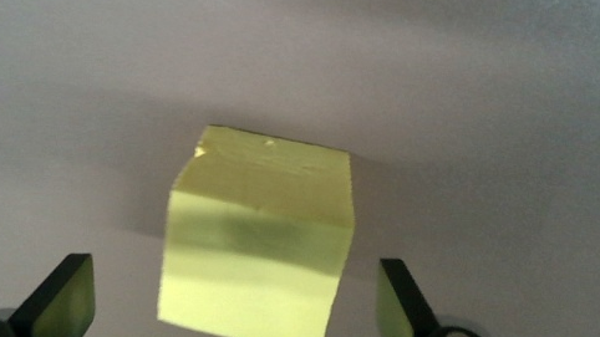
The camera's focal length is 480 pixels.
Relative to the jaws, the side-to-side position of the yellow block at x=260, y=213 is 0.8 centimetres right.
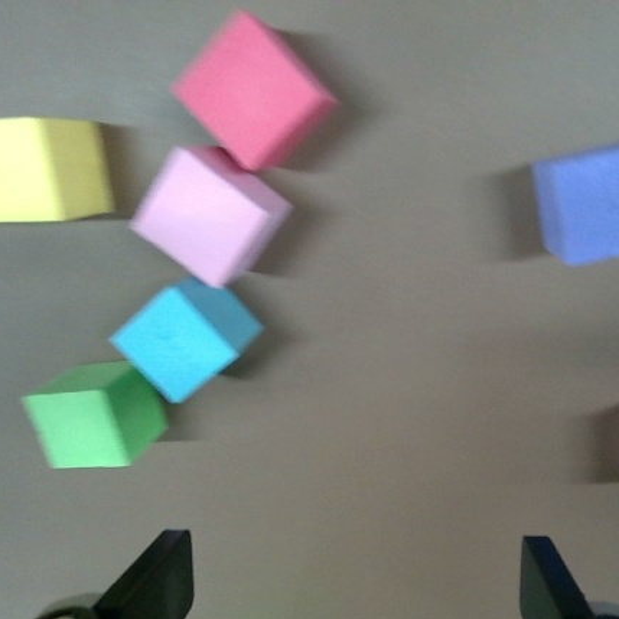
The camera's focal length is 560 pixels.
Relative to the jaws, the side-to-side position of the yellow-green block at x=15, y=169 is 21.6 centimetres left.
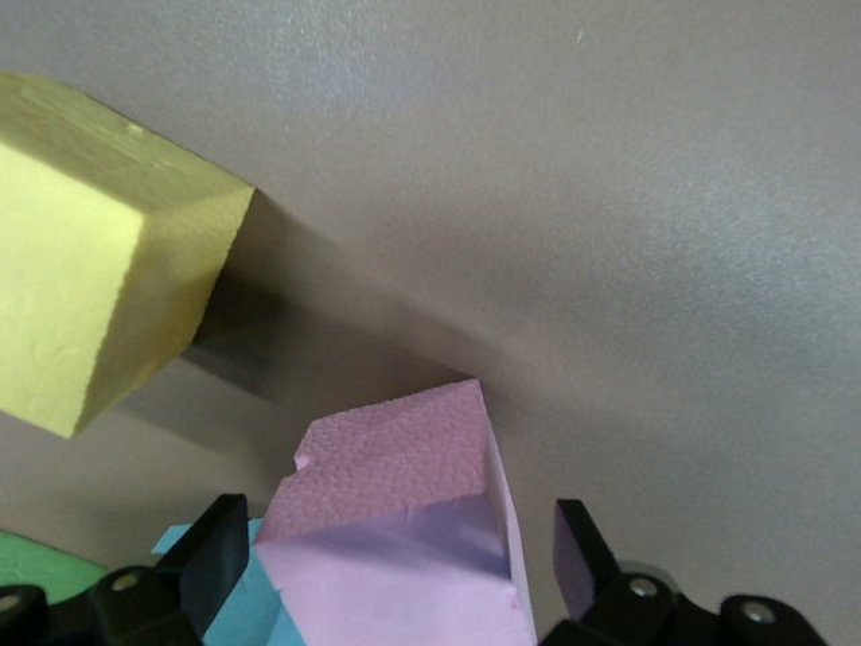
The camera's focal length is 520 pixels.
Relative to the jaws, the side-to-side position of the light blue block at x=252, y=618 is 4.4 centimetres left.
